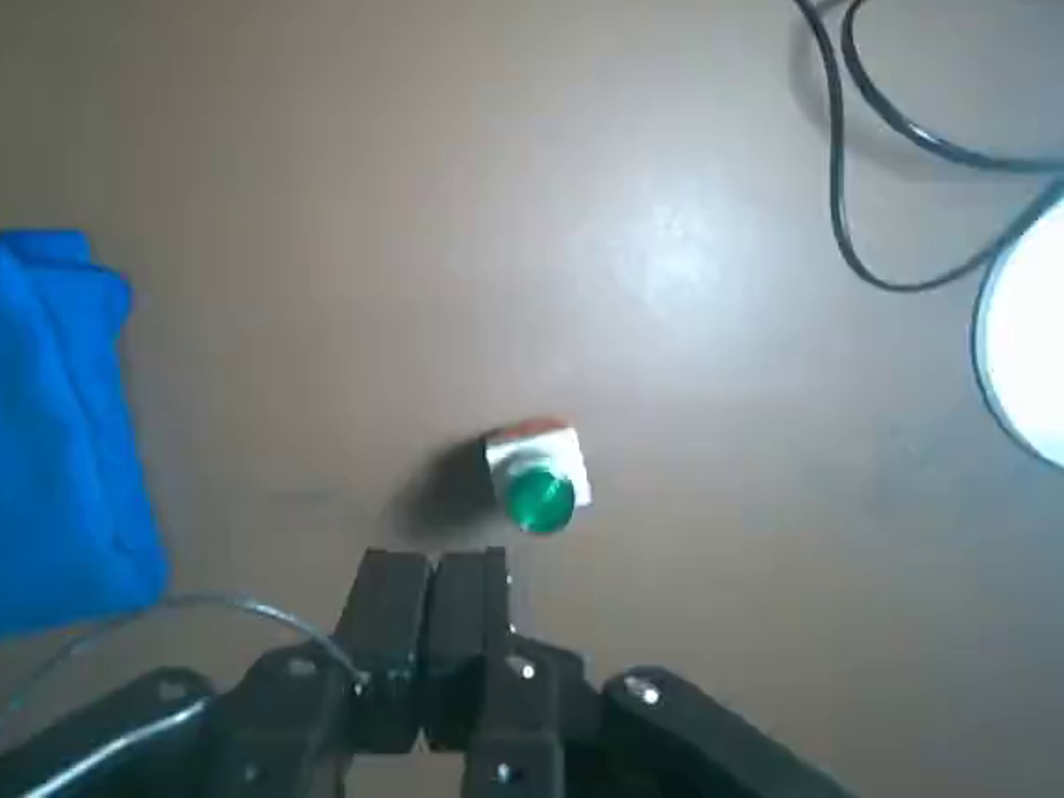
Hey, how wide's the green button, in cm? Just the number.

2.4

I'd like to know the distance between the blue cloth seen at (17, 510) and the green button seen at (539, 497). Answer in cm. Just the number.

23.1

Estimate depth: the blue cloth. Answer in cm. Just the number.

31.0

